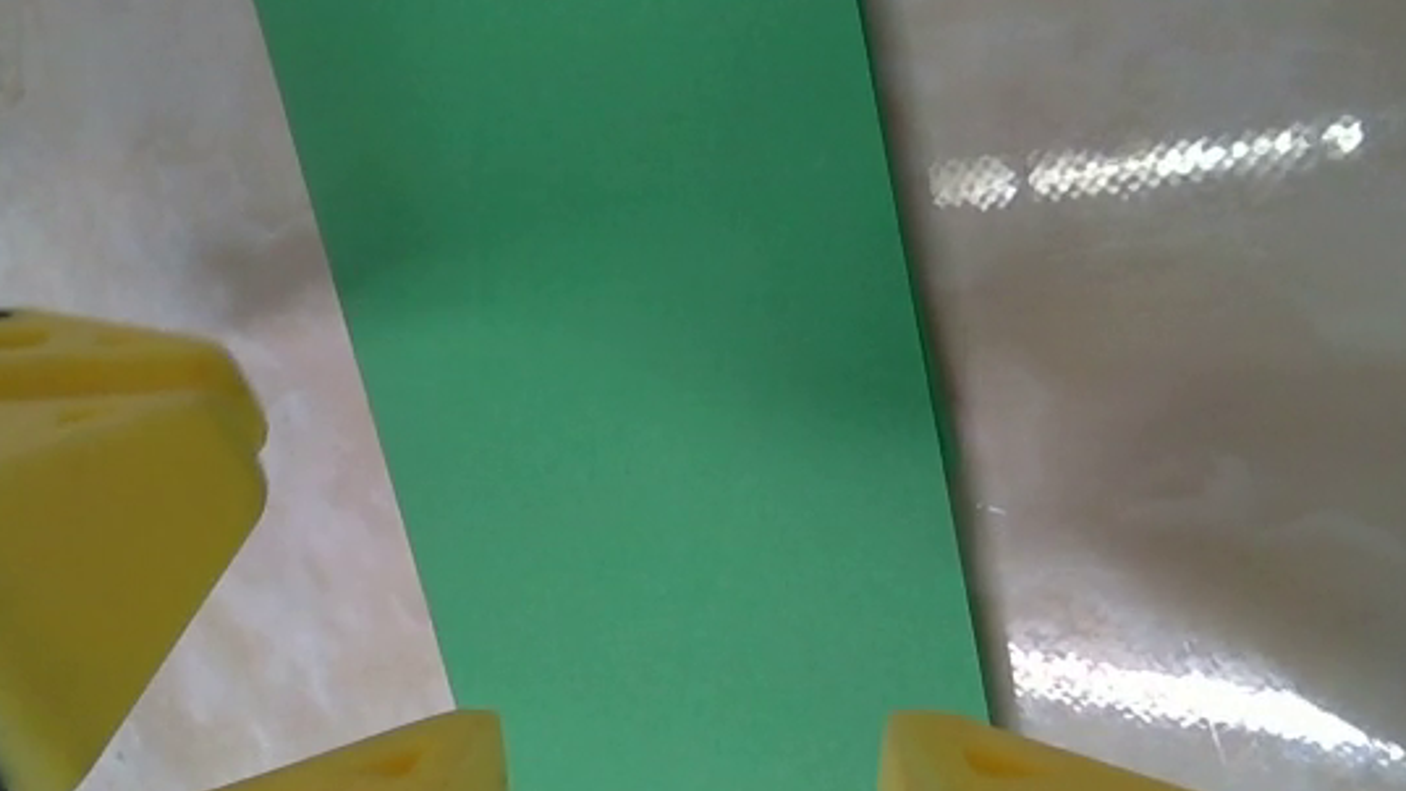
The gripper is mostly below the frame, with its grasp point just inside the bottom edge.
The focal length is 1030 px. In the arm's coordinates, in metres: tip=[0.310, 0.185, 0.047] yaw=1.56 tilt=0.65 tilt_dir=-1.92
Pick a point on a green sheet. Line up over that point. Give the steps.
Green sheet: at (558, 3)
Where the gripper would land: (887, 594)
Gap right in the picture ≈ -0.048 m
Gap up in the picture ≈ 0.070 m
Picture right, in the arm's axes = (cos(yaw), sin(yaw)) = (cos(1.56), sin(1.56)) = (0.011, 1.000)
Picture up, in the arm's axes = (-sin(yaw), cos(yaw)) = (-1.000, 0.011)
Move = gap right · picture right + gap up · picture up = -0.048 · (0.011, 1.000) + 0.070 · (-1.000, 0.011) = (-0.071, -0.047) m
Target = tip + move = (0.310, 0.185) + (-0.071, -0.047) = (0.239, 0.138) m
Length of the move = √((-0.071)² + (-0.047)²) = 0.085 m
Already lined up (within 0.02 m)? 0.085 ≥ 0.02, so no
